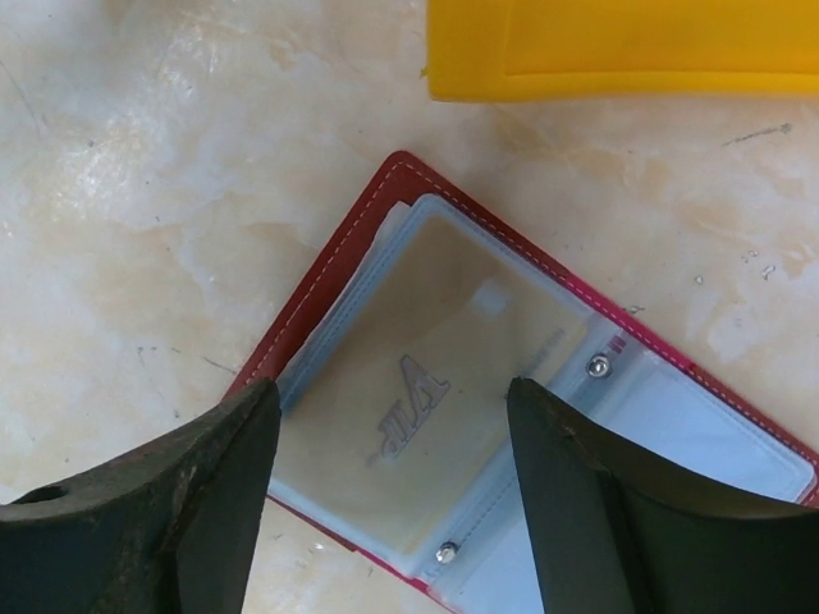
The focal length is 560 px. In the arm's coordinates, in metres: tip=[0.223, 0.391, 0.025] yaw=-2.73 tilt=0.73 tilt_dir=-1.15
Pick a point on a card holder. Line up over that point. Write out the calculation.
Card holder: at (457, 314)
Where the gripper would land: (397, 378)
Offset right in the image ≈ 0.017 m
Offset up in the image ≈ 0.018 m
Image right, in the arm's axes = (cos(yaw), sin(yaw)) = (cos(-2.73), sin(-2.73)) = (-0.916, -0.400)
Image up, in the arm's axes = (-sin(yaw), cos(yaw)) = (0.400, -0.916)
Move = offset right × image right + offset up × image up = 0.017 × (-0.916, -0.400) + 0.018 × (0.400, -0.916) = (-0.008, -0.023) m
New position = tip + move = (0.223, 0.391) + (-0.008, -0.023) = (0.215, 0.368) m
Distance to move = √((-0.008)² + (-0.023)²) = 0.024 m
Lined up to begin with (within 0.02 m)? 0.024 ≥ 0.02, so no
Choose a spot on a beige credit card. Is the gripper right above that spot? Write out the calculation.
Beige credit card: at (393, 435)
Where the gripper would land: (397, 378)
Offset right in the image ≈ -0.001 m
Offset up in the image ≈ -0.018 m
Image right, in the arm's axes = (cos(yaw), sin(yaw)) = (cos(-2.73), sin(-2.73)) = (-0.916, -0.400)
Image up, in the arm's axes = (-sin(yaw), cos(yaw)) = (0.400, -0.916)
Move = offset right × image right + offset up × image up = -0.001 × (-0.916, -0.400) + (-0.018) × (0.400, -0.916) = (-0.006, 0.017) m
New position = tip + move = (0.223, 0.391) + (-0.006, 0.017) = (0.217, 0.408) m
Distance to move = √((-0.006)² + 0.017²) = 0.018 m
Lined up (within 0.02 m)? 0.018 < 0.02, so yes
